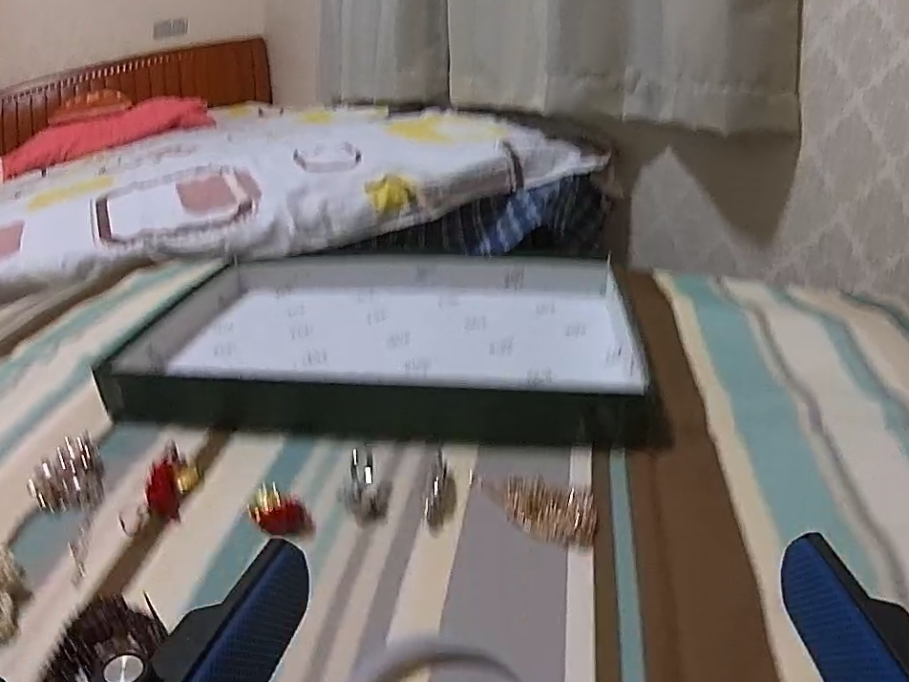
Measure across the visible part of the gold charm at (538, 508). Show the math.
Real span ≈ 4.9 cm
Opposite edges: (493, 499), (596, 521)
Span in the image = sqrt((596 - 493)^2 + (521 - 499)^2) = 105 px
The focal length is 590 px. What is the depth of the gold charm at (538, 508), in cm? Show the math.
Depth = focal length * real span / span in the image = 590 * 4.9 / 105 = 27.5 cm
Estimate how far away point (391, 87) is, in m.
1.338
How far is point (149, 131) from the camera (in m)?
1.661
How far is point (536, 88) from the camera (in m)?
1.035
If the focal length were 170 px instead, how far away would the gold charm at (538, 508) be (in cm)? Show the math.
Depth = focal length * real span / span in the image = 170 * 4.9 / 105 = 7.9 cm
